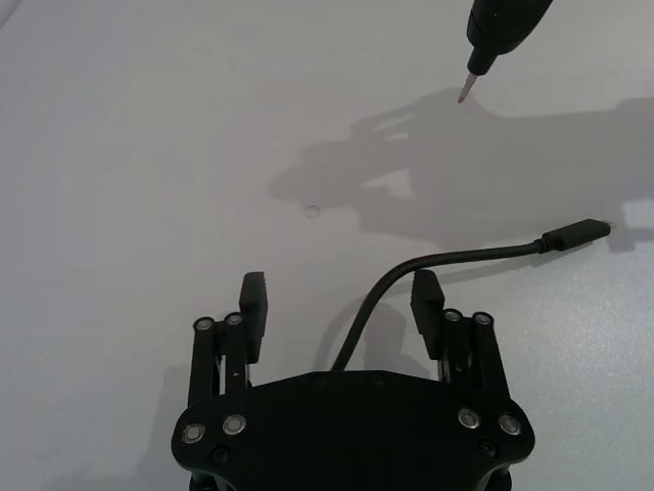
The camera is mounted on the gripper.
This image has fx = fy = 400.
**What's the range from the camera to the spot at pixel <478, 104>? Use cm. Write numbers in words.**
twenty-three centimetres

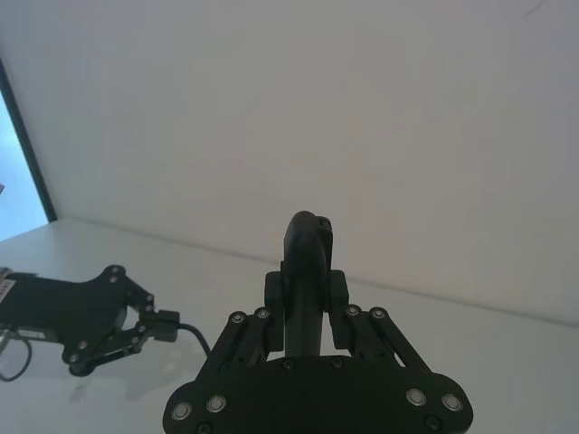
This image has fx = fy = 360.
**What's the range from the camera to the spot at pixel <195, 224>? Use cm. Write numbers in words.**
seventy-one centimetres

